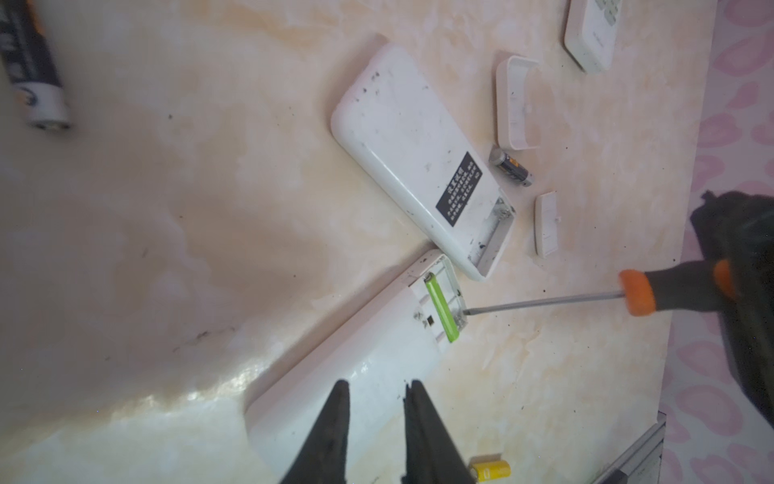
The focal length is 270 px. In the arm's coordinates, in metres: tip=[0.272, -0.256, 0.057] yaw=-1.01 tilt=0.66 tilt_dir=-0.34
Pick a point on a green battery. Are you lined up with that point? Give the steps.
Green battery: at (433, 289)
Where the gripper would land, going straight down: (338, 359)
Error right in the picture ≈ 0.058 m
Error up in the picture ≈ 0.021 m
Picture right, in the arm's axes = (cos(yaw), sin(yaw)) = (cos(-1.01), sin(-1.01)) = (0.532, -0.847)
Picture up, in the arm's axes = (-sin(yaw), cos(yaw)) = (0.847, 0.532)
Move = error right * picture right + error up * picture up = 0.058 * (0.532, -0.847) + 0.021 * (0.847, 0.532) = (0.049, -0.038) m
Goal = tip + move = (0.272, -0.256) + (0.049, -0.038) = (0.321, -0.294) m
Distance to move = sqrt(0.049^2 + (-0.038)^2) = 0.062 m
Lined up (within 0.02 m)? 0.062 >= 0.02, so no
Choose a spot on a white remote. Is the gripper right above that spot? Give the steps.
White remote: at (592, 19)
Where the gripper would land, going straight down: (338, 359)
Error right in the picture ≈ 0.213 m
Error up in the picture ≈ 0.202 m
Picture right, in the arm's axes = (cos(yaw), sin(yaw)) = (cos(-1.01), sin(-1.01)) = (0.532, -0.847)
Picture up, in the arm's axes = (-sin(yaw), cos(yaw)) = (0.847, 0.532)
Move = error right * picture right + error up * picture up = 0.213 * (0.532, -0.847) + 0.202 * (0.847, 0.532) = (0.284, -0.073) m
Goal = tip + move = (0.272, -0.256) + (0.284, -0.073) = (0.556, -0.329) m
Distance to move = sqrt(0.284^2 + (-0.073)^2) = 0.293 m
Lined up (within 0.02 m)? 0.293 >= 0.02, so no
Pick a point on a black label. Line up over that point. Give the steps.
Black label: at (455, 197)
Where the gripper would land, going straight down: (338, 359)
Error right in the picture ≈ 0.069 m
Error up in the picture ≈ 0.069 m
Picture right, in the arm's axes = (cos(yaw), sin(yaw)) = (cos(-1.01), sin(-1.01)) = (0.532, -0.847)
Picture up, in the arm's axes = (-sin(yaw), cos(yaw)) = (0.847, 0.532)
Move = error right * picture right + error up * picture up = 0.069 * (0.532, -0.847) + 0.069 * (0.847, 0.532) = (0.095, -0.022) m
Goal = tip + move = (0.272, -0.256) + (0.095, -0.022) = (0.367, -0.278) m
Distance to move = sqrt(0.095^2 + (-0.022)^2) = 0.098 m
Lined up already (within 0.02 m)? 0.098 >= 0.02, so no
